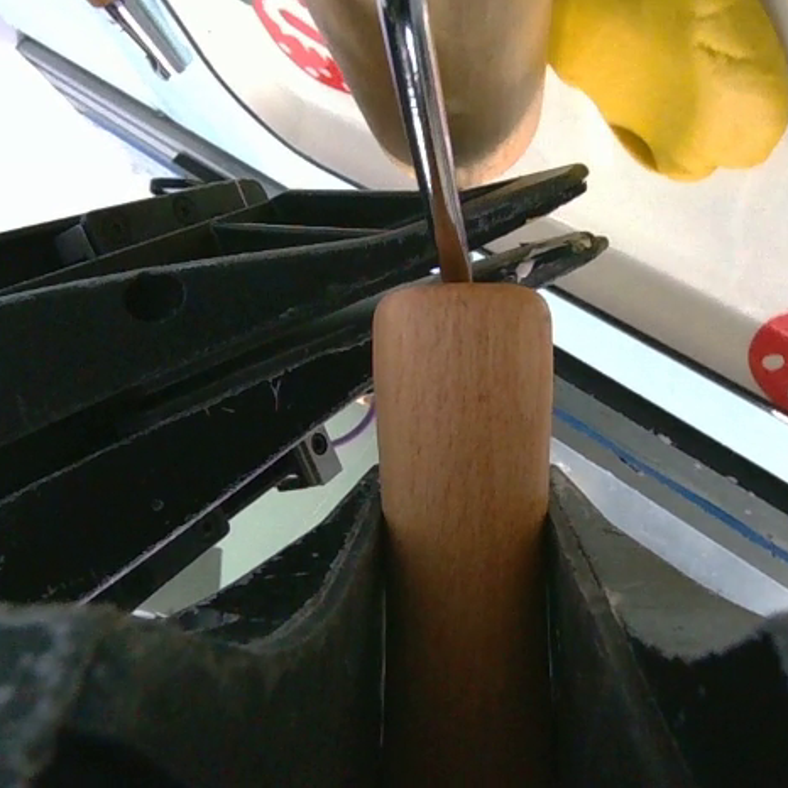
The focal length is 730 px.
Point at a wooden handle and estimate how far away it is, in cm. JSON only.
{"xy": [462, 332], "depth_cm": 10.6}
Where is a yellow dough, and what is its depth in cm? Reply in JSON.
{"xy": [667, 48], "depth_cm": 12.7}
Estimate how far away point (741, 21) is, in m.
0.12
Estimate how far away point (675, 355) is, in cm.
22.9
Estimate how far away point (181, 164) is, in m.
0.53
